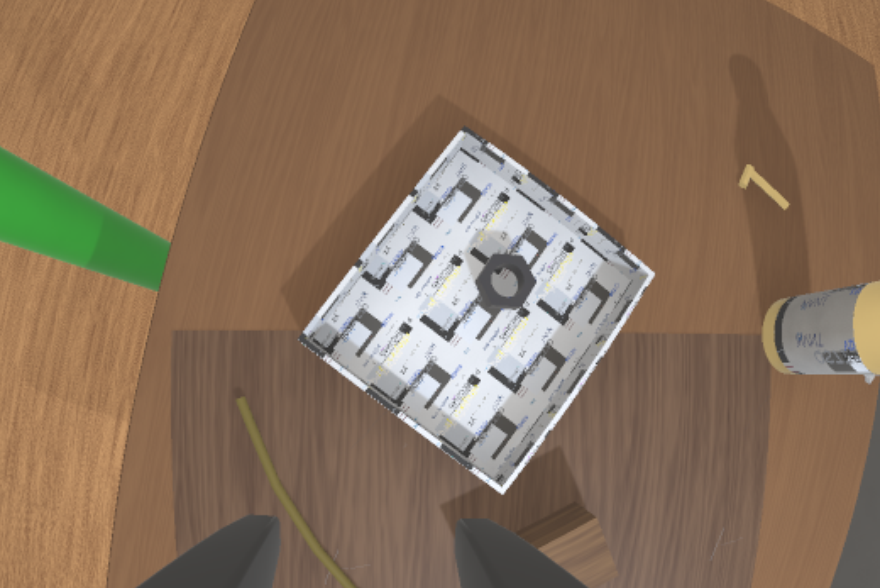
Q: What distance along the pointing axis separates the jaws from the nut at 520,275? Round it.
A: 24 cm ahead.
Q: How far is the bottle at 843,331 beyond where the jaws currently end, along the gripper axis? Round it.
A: 15 cm ahead.
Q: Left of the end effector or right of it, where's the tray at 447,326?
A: Right for the tray at 447,326.
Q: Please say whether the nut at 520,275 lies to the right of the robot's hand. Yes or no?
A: Yes
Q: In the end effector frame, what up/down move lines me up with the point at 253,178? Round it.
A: That's 11 cm up, gripper frame.
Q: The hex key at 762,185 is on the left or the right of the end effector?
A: Hmm, right.
